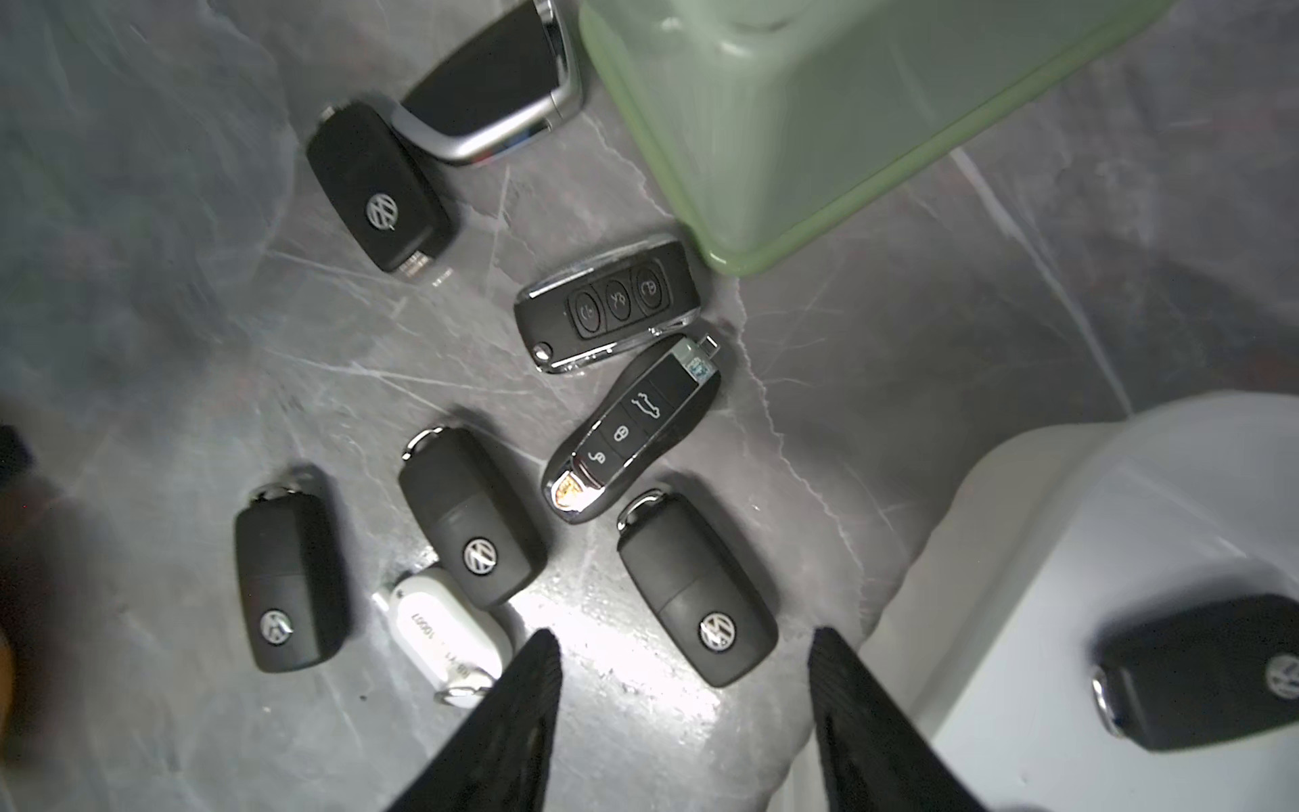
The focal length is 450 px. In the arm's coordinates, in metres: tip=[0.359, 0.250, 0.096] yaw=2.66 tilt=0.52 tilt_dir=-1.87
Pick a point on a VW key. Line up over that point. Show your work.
VW key: at (697, 597)
Where the gripper would land: (688, 558)
Gap right in the image ≈ 0.003 m
Gap up in the image ≈ -0.012 m
Image right, in the arm's axes = (cos(yaw), sin(yaw)) = (cos(2.66), sin(2.66)) = (-0.886, 0.463)
Image up, in the arm's axes = (-sin(yaw), cos(yaw)) = (-0.463, -0.886)
Move = gap right * image right + gap up * image up = 0.003 * (-0.886, 0.463) + (-0.012) * (-0.463, -0.886) = (0.003, 0.012) m
Goal = tip + move = (0.359, 0.250) + (0.003, 0.012) = (0.362, 0.262) m
Length of the move = sqrt(0.003^2 + 0.012^2) = 0.012 m
Already lined up (within 0.02 m)? 0.012 < 0.02, so yes
